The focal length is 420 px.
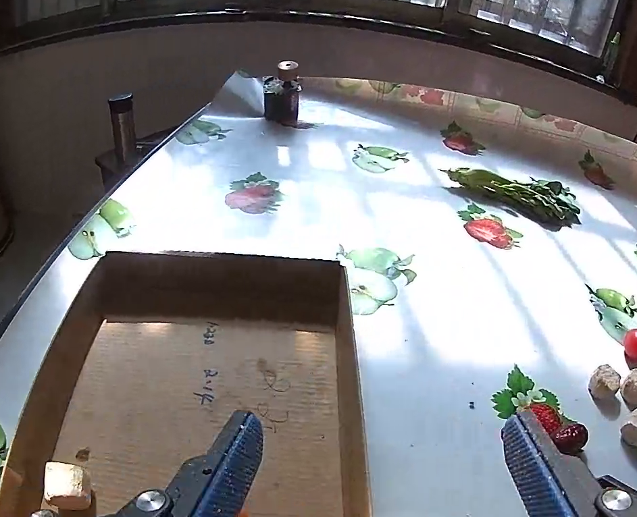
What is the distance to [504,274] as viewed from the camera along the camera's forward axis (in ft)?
1.19

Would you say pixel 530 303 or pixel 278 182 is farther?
pixel 278 182

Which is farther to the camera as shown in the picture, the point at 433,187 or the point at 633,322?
the point at 433,187

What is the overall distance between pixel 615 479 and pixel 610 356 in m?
0.12

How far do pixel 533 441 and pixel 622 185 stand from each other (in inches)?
28.43

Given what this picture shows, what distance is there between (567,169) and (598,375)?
47.8 cm

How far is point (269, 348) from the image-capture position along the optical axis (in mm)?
278

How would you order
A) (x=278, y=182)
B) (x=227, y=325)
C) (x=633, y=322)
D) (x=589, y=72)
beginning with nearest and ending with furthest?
(x=227, y=325), (x=633, y=322), (x=278, y=182), (x=589, y=72)

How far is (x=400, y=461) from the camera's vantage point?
0.22 meters

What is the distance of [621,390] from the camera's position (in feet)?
0.83

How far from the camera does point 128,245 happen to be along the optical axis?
14.22 inches

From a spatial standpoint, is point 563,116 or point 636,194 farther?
point 563,116

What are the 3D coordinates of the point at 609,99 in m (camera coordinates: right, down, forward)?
(0.926, -0.566, 1.055)

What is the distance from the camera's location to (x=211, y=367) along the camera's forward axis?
0.862 feet

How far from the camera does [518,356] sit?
284 mm

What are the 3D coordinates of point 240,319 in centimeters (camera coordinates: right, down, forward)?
(-5.8, 4.3, 29.7)

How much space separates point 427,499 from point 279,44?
1.24 meters

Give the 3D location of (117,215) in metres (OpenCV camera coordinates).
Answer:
(-0.199, -0.046, 0.374)

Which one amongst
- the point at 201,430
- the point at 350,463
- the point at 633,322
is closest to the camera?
the point at 350,463

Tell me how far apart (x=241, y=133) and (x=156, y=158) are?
152 millimetres

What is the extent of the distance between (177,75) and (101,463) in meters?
1.29

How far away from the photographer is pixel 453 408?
0.815 ft

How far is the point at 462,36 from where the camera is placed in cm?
107.1
